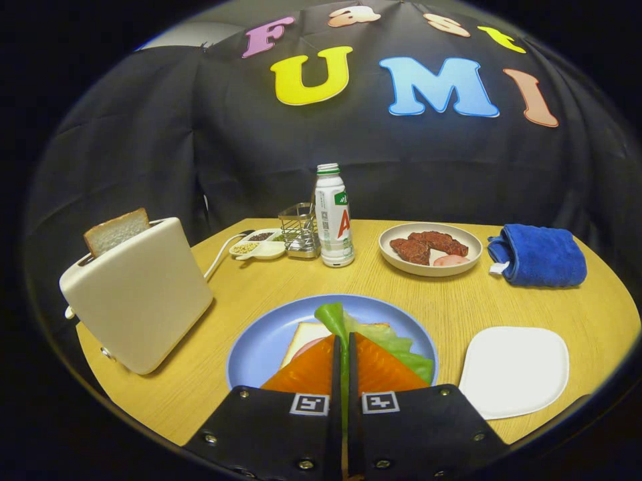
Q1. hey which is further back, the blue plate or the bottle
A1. the bottle

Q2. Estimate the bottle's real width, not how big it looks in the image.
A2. ~60 millimeters

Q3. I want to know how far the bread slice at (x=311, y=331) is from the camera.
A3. ~207 millimeters

